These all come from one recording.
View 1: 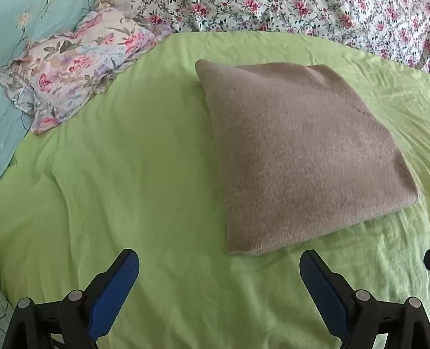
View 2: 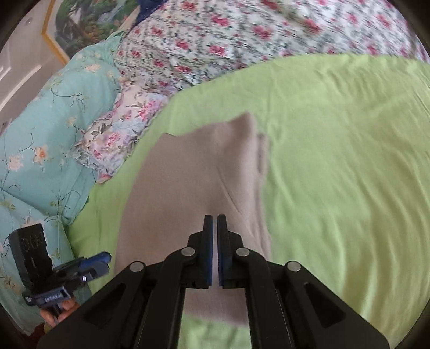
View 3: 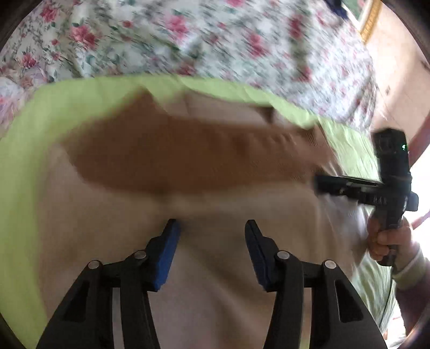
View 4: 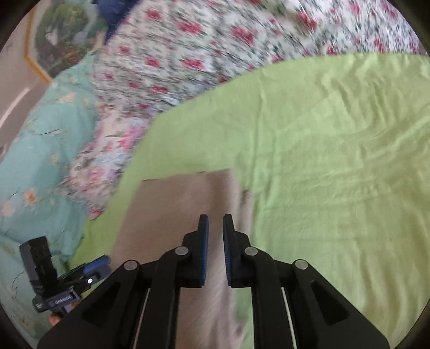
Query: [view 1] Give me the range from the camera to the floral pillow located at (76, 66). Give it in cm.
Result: 34.3 centimetres
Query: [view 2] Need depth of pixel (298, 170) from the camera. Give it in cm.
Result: 19.9 centimetres
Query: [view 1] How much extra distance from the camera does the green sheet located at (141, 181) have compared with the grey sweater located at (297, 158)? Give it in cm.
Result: 6.0 centimetres
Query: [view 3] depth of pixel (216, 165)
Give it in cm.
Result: 16.2 centimetres
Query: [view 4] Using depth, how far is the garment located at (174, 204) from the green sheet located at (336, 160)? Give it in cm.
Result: 21.0 centimetres
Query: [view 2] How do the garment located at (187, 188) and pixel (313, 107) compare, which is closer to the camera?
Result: the garment located at (187, 188)
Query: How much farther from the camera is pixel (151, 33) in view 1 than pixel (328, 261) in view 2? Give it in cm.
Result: 36.7 centimetres
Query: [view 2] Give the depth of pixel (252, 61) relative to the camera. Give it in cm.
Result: 39.0 centimetres
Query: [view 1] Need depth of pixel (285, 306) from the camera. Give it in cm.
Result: 14.0 centimetres
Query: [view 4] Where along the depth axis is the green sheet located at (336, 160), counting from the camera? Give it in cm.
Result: 16.3 centimetres
